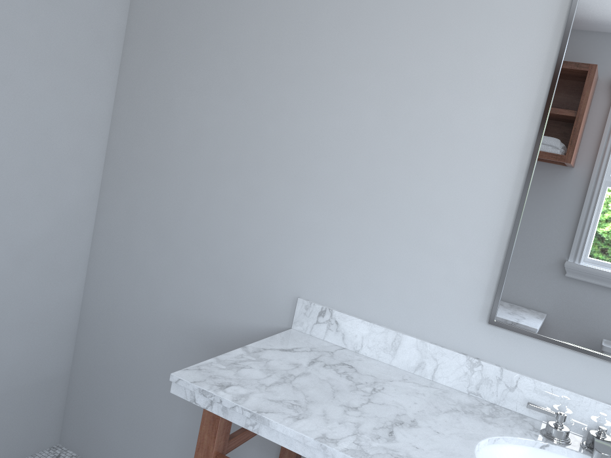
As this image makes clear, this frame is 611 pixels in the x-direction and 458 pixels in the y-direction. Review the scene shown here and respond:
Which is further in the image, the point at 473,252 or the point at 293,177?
the point at 293,177

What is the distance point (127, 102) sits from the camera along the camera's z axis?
2322 mm

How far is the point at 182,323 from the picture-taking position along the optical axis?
2224 millimetres

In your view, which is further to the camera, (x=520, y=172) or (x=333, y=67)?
(x=333, y=67)

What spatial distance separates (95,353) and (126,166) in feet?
2.62

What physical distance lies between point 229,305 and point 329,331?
1.36ft

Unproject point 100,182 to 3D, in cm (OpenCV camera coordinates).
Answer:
(-84, -19, 240)

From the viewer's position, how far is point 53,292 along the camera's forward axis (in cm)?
233

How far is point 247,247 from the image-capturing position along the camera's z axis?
6.82ft

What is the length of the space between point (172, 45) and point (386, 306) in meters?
1.27

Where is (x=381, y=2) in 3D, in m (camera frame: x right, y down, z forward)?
(0.24, -0.71, 1.83)

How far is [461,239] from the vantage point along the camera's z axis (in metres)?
1.73

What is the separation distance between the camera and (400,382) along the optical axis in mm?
1693

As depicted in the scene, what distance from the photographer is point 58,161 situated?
7.20 feet

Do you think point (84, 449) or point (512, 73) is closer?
point (512, 73)

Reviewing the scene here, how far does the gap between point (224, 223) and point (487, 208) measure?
93cm

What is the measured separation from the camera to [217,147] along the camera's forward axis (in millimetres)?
2127

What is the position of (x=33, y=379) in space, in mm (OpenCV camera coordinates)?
(-1094, 605, 2345)

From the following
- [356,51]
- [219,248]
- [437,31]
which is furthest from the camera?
[219,248]

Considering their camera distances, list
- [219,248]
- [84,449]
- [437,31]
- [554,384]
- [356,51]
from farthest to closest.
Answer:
[84,449]
[219,248]
[356,51]
[437,31]
[554,384]

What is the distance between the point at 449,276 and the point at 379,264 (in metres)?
0.23

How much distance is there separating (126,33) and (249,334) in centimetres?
128

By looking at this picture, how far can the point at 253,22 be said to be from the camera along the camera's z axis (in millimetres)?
2042
